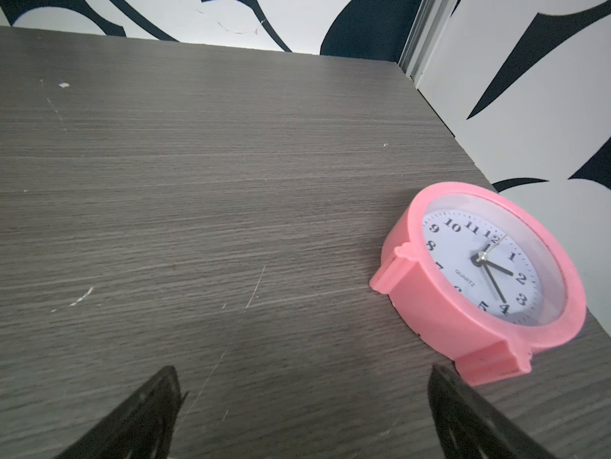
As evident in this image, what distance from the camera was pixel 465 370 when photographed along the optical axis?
0.14 m

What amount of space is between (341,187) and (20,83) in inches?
12.24

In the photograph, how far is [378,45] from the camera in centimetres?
40.3

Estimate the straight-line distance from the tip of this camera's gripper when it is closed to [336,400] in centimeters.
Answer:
5.1

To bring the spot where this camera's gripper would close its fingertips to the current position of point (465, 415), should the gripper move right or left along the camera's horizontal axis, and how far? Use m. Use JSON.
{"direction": "right", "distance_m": 0.039}

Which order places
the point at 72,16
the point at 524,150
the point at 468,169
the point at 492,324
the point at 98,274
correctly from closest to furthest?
the point at 492,324
the point at 98,274
the point at 468,169
the point at 524,150
the point at 72,16

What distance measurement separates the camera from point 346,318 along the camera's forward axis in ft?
0.52

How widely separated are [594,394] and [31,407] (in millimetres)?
301

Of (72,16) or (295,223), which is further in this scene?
(72,16)

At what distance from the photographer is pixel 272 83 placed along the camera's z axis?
0.32m

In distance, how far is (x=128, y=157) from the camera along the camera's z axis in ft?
0.68

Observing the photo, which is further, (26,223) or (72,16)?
(72,16)

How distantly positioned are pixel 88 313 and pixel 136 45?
32.8 centimetres

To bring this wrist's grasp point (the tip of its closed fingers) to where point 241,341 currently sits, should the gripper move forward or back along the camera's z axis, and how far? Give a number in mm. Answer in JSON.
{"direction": "forward", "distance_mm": 48}

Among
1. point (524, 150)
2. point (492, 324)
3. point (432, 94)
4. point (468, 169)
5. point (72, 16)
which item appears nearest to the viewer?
point (492, 324)

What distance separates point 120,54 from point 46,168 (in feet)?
0.62

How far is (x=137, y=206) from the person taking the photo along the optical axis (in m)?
0.18

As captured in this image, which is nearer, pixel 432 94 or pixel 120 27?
pixel 120 27

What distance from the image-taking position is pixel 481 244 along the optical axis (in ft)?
0.53

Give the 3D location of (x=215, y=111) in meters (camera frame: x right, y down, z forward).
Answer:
(-0.091, -0.111, 0.263)

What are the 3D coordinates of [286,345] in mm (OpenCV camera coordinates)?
(-11, 61, 144)

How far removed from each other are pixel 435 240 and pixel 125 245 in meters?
0.20

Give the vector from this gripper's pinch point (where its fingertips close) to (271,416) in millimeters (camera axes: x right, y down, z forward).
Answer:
(-19, 34, 31)

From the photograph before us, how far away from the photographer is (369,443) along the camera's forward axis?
0.12 m

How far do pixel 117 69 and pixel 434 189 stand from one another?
0.34m

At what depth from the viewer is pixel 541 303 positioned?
0.14 m

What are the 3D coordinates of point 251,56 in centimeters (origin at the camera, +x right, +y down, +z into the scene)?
(-7.3, -22.0, 35.3)
